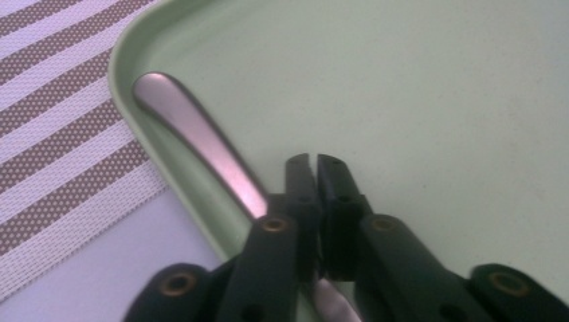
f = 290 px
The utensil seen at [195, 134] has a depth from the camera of 4.6 inches.
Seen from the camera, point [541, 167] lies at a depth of 4.9 inches.
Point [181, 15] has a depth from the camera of 5.1 inches.
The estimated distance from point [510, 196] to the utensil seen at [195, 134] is 5.2 inches.
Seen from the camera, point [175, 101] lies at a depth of 4.7 inches.
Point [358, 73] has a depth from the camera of 5.2 inches.
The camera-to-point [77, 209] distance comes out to 4.5 inches.
